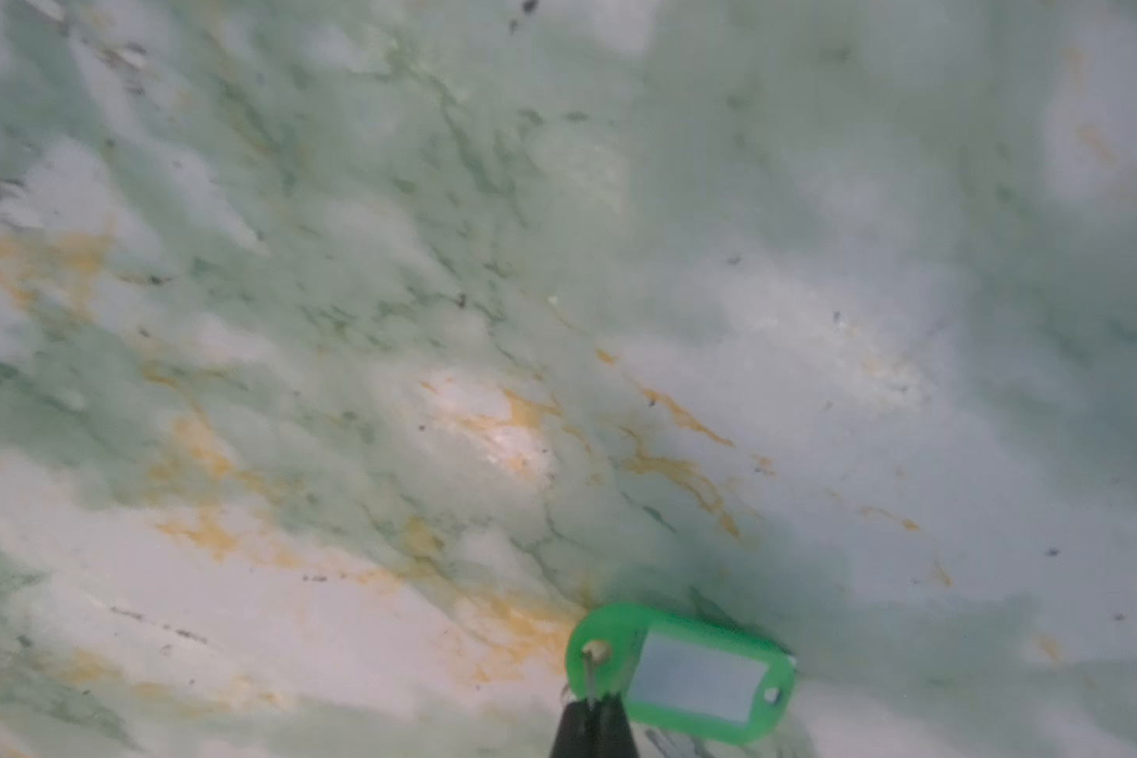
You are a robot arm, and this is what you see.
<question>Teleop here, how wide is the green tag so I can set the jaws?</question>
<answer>roughly 22 millimeters</answer>
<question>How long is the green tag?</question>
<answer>47 millimeters.</answer>
